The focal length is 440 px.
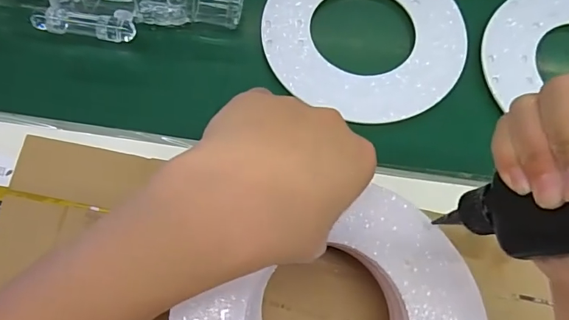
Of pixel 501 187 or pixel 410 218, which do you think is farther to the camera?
pixel 410 218

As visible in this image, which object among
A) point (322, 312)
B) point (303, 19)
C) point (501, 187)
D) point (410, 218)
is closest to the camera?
point (501, 187)

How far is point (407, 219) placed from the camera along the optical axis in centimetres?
31.2

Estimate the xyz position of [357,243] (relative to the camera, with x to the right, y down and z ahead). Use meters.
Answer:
(0.048, 0.057, 0.316)

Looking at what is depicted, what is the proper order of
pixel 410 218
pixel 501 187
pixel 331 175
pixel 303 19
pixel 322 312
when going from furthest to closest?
pixel 303 19 → pixel 322 312 → pixel 410 218 → pixel 501 187 → pixel 331 175

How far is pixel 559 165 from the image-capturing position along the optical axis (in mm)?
209

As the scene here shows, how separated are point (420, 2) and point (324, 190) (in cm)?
32.6

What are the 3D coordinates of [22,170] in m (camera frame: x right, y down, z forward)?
(-0.236, 0.010, 0.374)

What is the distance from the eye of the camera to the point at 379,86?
0.431 meters

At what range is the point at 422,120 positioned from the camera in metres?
0.426

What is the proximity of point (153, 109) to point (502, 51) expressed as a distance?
352mm

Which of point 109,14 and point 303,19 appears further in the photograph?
point 303,19

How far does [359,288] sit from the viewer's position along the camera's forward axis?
36.1 centimetres

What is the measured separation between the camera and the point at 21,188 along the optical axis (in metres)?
0.373

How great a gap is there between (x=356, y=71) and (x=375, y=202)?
164 millimetres

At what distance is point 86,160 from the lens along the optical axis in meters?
0.418

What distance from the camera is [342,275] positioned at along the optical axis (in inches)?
14.34

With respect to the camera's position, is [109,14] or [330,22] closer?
[109,14]

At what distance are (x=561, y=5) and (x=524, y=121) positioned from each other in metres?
0.329

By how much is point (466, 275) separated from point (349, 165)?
0.449 feet

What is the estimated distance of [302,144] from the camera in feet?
0.673

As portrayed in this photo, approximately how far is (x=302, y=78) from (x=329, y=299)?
0.198 meters

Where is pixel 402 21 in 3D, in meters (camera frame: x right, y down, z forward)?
(0.115, -0.139, 0.455)
